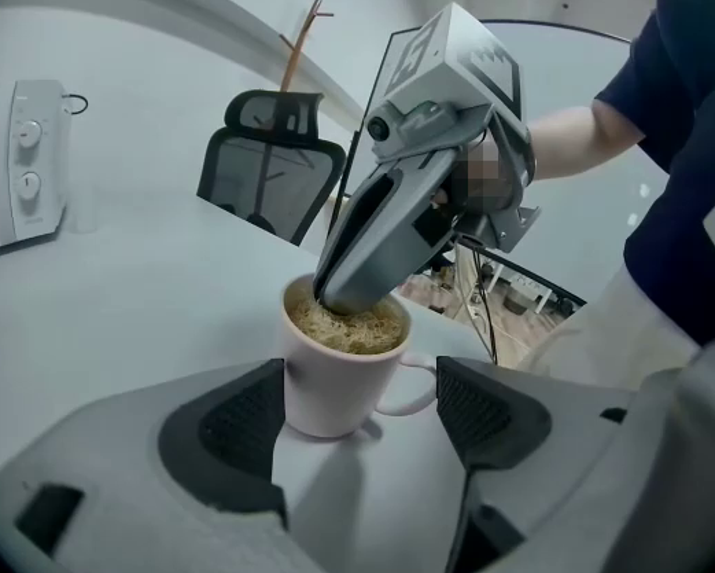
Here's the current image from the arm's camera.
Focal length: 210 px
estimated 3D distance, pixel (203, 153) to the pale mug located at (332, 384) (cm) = 105.1
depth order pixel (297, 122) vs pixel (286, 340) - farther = pixel (297, 122)
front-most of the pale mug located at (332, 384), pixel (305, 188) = pale mug located at (332, 384)
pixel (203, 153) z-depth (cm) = 66.0
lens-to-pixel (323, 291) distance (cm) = 12.4
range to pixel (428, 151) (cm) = 10.8
